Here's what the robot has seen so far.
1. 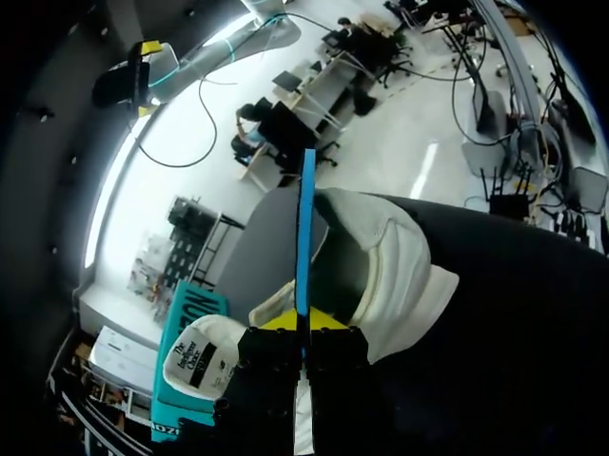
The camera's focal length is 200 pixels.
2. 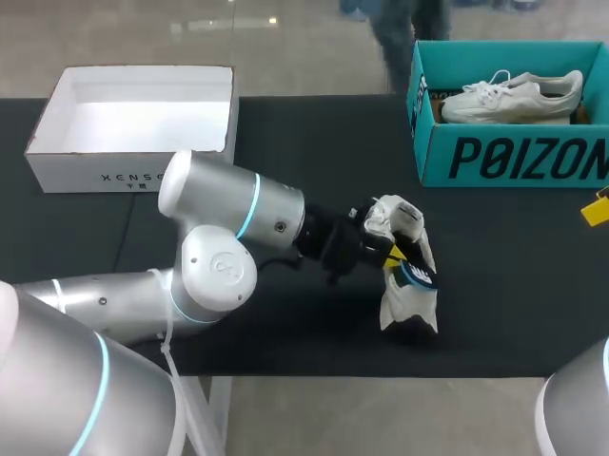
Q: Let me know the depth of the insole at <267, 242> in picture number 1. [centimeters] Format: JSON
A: {"answer_cm": 50.5}
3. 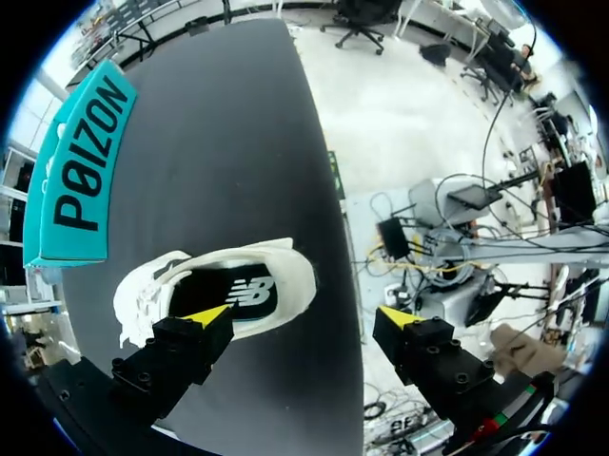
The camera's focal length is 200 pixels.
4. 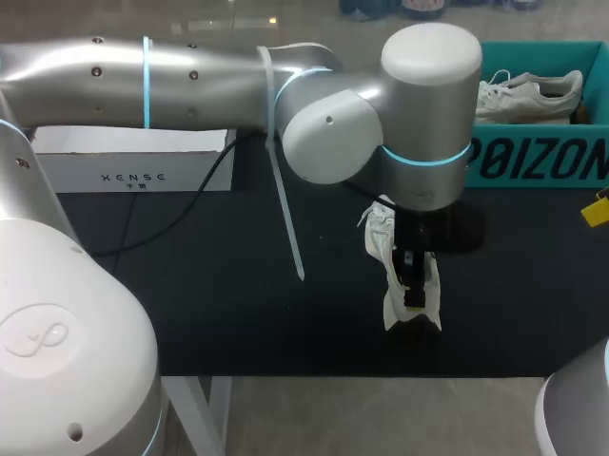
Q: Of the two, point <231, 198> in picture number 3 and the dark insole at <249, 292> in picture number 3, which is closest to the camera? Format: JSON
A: {"answer": "dark insole at <249, 292> in picture number 3"}
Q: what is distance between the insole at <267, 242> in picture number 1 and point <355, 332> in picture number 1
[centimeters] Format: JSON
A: {"answer_cm": 44.0}
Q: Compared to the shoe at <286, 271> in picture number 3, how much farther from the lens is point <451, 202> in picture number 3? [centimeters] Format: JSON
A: {"answer_cm": 56.4}
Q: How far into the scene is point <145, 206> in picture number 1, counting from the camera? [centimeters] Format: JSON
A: {"answer_cm": 226.2}
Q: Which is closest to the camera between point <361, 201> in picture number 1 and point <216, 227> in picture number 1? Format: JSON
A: {"answer": "point <361, 201> in picture number 1"}
